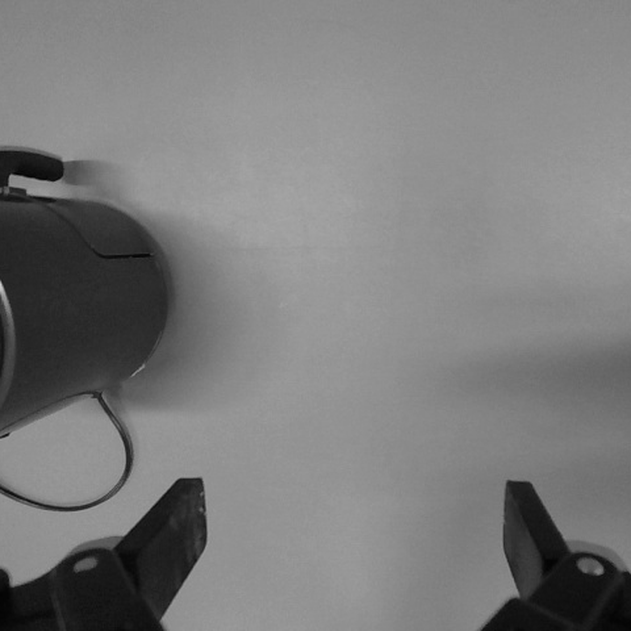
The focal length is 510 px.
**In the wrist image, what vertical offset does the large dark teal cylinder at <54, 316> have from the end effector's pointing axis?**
In the wrist camera image, the vertical offset of the large dark teal cylinder at <54, 316> from the gripper's pointing line is 44 mm up.

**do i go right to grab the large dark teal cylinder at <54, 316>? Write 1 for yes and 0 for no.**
0

